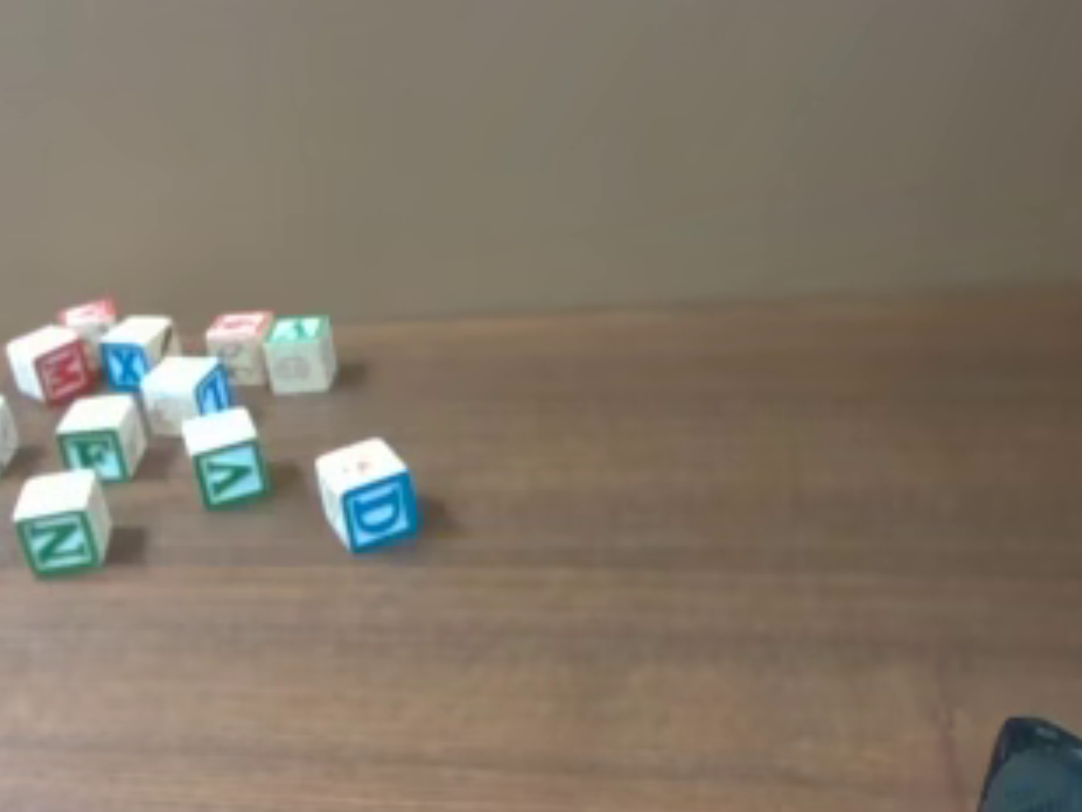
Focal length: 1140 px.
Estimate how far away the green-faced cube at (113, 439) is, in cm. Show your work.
Actual span ~ 3.9 cm
Endpoints: (57, 439), (145, 439)
Span in pixels = 145 - 57 = 88 px
Depth = focal length * actual span / span in pixels = 1140 * 3.9 / 88 = 50.5 cm
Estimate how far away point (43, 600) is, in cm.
45.5
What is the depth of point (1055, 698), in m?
0.338
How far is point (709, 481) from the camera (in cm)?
46.9
